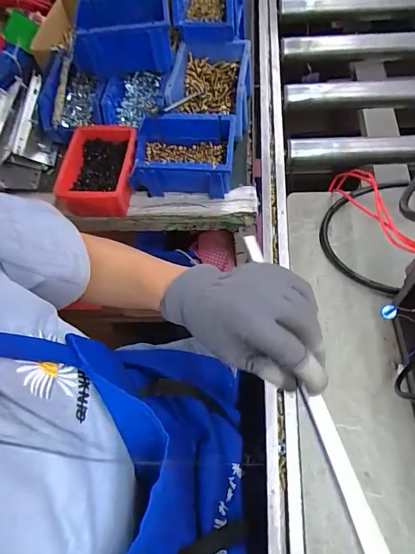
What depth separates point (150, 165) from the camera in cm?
56.5

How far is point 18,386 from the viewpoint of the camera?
233 mm

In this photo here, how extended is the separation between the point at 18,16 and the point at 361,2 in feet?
2.391

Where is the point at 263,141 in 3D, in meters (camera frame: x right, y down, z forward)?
(0.103, -0.238, 0.694)

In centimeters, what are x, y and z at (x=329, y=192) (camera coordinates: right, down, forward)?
(20.3, -13.6, 62.1)

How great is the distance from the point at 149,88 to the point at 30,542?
679 millimetres

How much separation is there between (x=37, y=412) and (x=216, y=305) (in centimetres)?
13.6

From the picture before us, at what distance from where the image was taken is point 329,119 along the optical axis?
81.0cm

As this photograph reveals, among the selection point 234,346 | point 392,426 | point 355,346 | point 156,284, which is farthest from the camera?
point 355,346

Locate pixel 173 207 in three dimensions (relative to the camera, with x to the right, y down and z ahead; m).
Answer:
(-0.050, -0.103, 0.604)

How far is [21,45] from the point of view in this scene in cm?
79.3

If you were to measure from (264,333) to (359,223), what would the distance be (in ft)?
1.250

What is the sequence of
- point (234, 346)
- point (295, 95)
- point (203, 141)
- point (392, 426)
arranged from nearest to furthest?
point (234, 346), point (392, 426), point (203, 141), point (295, 95)

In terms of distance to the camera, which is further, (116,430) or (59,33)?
(59,33)

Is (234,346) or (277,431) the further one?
(277,431)

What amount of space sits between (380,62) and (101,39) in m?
0.587

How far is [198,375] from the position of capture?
0.587m

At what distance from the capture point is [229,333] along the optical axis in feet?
0.934

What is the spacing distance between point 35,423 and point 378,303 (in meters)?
0.453

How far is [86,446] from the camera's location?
0.265 metres

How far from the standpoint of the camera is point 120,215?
611mm

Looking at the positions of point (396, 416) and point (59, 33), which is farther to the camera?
point (59, 33)

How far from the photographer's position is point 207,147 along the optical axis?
0.619 meters
